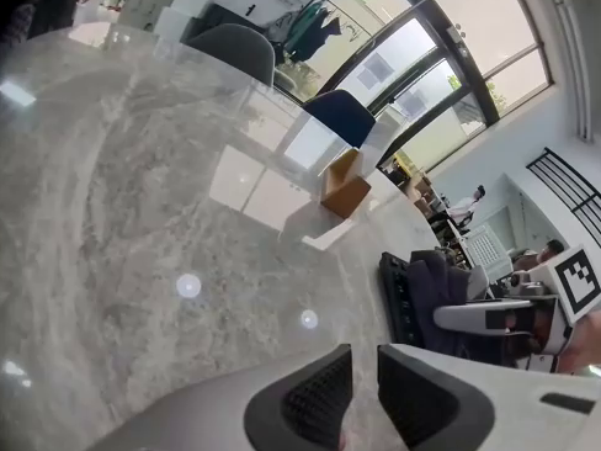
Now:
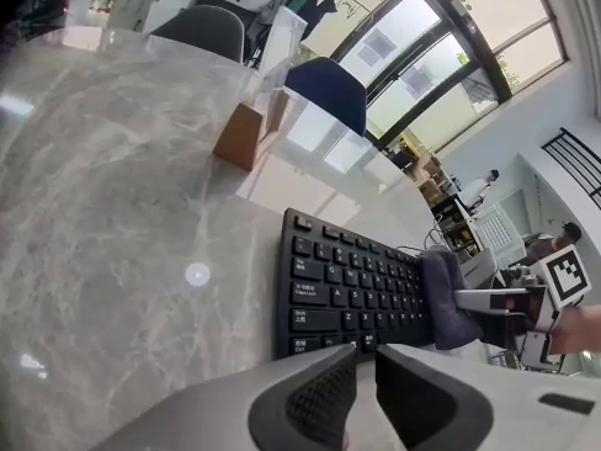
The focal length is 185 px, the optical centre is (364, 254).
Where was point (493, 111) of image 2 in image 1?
[481, 133]
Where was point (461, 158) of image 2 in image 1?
[450, 178]
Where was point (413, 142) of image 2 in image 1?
[405, 162]
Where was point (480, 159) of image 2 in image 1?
[468, 180]
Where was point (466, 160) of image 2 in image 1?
[455, 180]
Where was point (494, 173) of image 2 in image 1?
[481, 189]
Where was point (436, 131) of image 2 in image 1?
[427, 152]
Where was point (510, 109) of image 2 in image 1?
[498, 130]
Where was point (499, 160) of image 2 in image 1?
[486, 180]
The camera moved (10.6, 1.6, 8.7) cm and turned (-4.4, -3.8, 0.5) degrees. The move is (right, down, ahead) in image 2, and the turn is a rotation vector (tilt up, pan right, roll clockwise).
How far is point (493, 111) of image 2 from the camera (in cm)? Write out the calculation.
Same point in image 1: (481, 133)
Lens distortion: too large to triangulate
Depth by eye: about 260.9 cm
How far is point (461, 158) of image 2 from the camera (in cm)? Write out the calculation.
Same point in image 1: (450, 178)
Lens distortion: too large to triangulate
Depth by eye: about 320.4 cm
